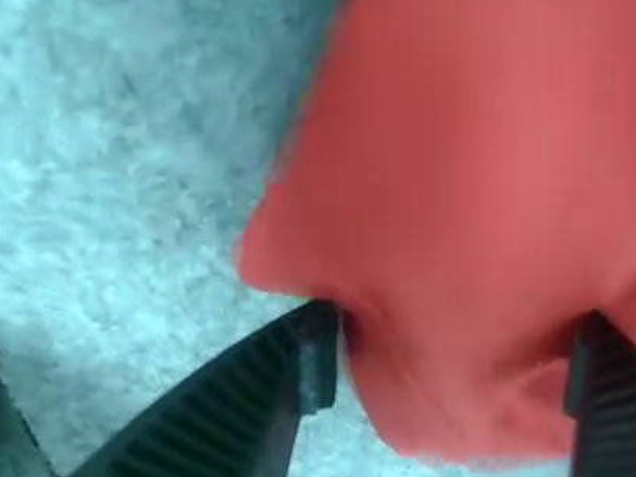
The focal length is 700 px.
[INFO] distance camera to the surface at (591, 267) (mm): 110
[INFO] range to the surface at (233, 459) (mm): 93
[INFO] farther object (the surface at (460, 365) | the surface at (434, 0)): surface at (460, 365)
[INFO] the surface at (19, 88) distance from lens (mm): 103
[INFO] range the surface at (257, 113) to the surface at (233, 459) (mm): 48
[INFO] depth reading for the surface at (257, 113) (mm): 103
